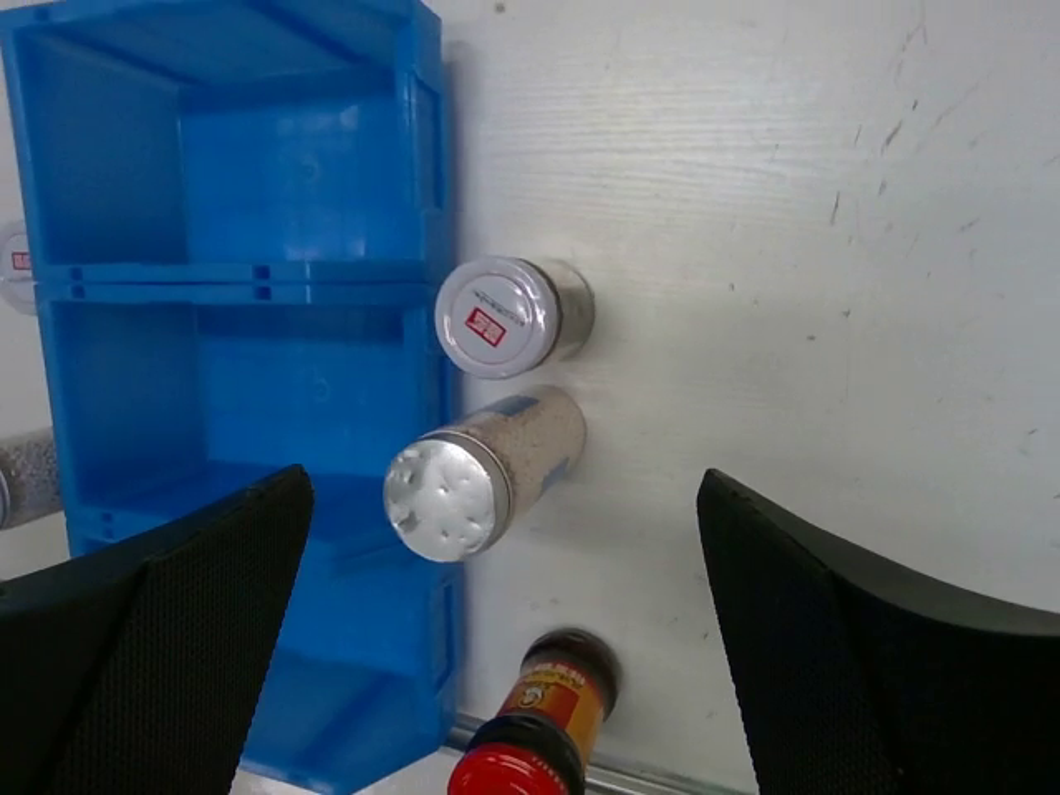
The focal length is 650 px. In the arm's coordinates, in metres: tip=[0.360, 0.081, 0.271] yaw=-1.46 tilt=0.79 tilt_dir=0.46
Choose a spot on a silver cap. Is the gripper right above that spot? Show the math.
Silver cap: at (448, 494)
Going straight down, the gripper lands at: (661, 372)
Offset right in the picture ≈ -0.070 m
Offset up in the picture ≈ -0.043 m
Picture right, in the arm's axes = (cos(yaw), sin(yaw)) = (cos(-1.46), sin(-1.46)) = (0.111, -0.994)
Picture up, in the arm's axes = (-sin(yaw), cos(yaw)) = (0.994, 0.111)
Move = offset right × picture right + offset up × picture up = -0.070 × (0.111, -0.994) + (-0.043) × (0.994, 0.111) = (-0.051, 0.065) m
New position = tip + move = (0.360, 0.081) + (-0.051, 0.065) = (0.309, 0.146) m
Distance to move = √((-0.051)² + 0.065²) = 0.083 m
Lined up (within 0.02 m)? 0.083 ≥ 0.02, so no
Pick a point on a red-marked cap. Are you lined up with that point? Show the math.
Red-marked cap: at (492, 317)
Going straight down, the gripper lands at: (661, 372)
Offset right in the picture ≈ -0.071 m
Offset up in the picture ≈ 0.033 m
Picture right, in the arm's axes = (cos(yaw), sin(yaw)) = (cos(-1.46), sin(-1.46)) = (0.111, -0.994)
Picture up, in the arm's axes = (-sin(yaw), cos(yaw)) = (0.994, 0.111)
Move = offset right × picture right + offset up × picture up = -0.071 × (0.111, -0.994) + 0.033 × (0.994, 0.111) = (0.025, 0.074) m
New position = tip + move = (0.360, 0.081) + (0.025, 0.074) = (0.385, 0.155) m
Distance to move = √(0.025² + 0.074²) = 0.078 m
Lined up (within 0.02 m)? 0.078 ≥ 0.02, so no
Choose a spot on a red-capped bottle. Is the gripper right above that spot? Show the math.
Red-capped bottle: at (549, 729)
Going straight down, the gripper lands at: (661, 372)
Offset right in the picture ≈ -0.037 m
Offset up in the picture ≈ -0.181 m
Picture right, in the arm's axes = (cos(yaw), sin(yaw)) = (cos(-1.46), sin(-1.46)) = (0.111, -0.994)
Picture up, in the arm's axes = (-sin(yaw), cos(yaw)) = (0.994, 0.111)
Move = offset right × picture right + offset up × picture up = -0.037 × (0.111, -0.994) + (-0.181) × (0.994, 0.111) = (-0.184, 0.017) m
New position = tip + move = (0.360, 0.081) + (-0.184, 0.017) = (0.176, 0.098) m
Distance to move = √((-0.184)² + 0.017²) = 0.185 m
Lined up (within 0.02 m)? 0.185 ≥ 0.02, so no
